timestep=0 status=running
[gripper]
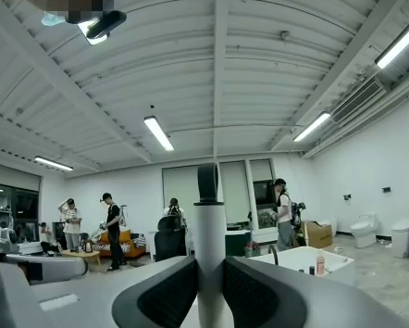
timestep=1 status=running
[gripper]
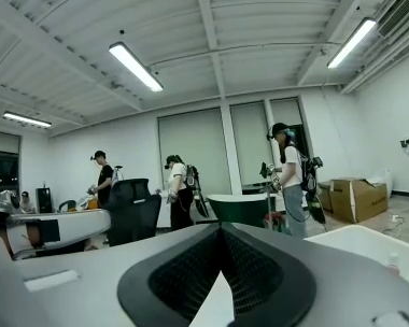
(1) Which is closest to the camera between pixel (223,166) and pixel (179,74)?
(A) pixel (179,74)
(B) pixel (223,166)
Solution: (A)
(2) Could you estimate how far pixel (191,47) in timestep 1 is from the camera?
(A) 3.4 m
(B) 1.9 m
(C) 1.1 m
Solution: (B)
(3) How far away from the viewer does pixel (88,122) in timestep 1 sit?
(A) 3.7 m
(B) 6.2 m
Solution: (A)
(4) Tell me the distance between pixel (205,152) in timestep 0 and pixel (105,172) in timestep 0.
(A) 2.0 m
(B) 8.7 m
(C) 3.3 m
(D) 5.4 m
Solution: (C)
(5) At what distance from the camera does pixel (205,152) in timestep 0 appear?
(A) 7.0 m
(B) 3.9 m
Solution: (B)
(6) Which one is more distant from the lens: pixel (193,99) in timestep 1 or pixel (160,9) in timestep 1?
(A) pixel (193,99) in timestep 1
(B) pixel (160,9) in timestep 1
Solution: (A)
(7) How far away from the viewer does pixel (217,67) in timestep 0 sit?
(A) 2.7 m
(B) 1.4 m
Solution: (B)
